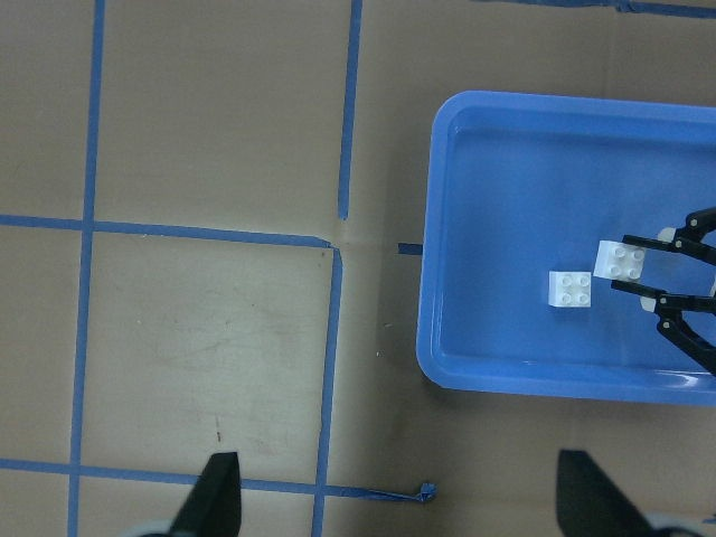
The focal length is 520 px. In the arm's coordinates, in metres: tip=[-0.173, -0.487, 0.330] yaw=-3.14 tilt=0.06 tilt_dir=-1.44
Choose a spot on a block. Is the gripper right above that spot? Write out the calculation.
Block: pixel (571, 288)
Going straight down, the gripper lands at: (377, 315)
Gap right in the image ≈ 0.177 m
Gap up in the image ≈ 0.027 m
Image right, in the arm's axes = (cos(yaw), sin(yaw)) = (cos(-3.14), sin(-3.14)) = (-1.000, -0.002)
Image up, in the arm's axes = (-sin(yaw), cos(yaw)) = (0.002, -1.000)
Move = gap right × image right + gap up × image up = 0.177 × (-1.000, -0.002) + 0.027 × (0.002, -1.000) = (-0.177, -0.027) m
New position = tip + move = (-0.173, -0.487) + (-0.177, -0.027) = (-0.350, -0.514) m
Distance to move = √((-0.177)² + (-0.027)²) = 0.179 m
Lined up (within 0.02 m)? 0.179 ≥ 0.02, so no
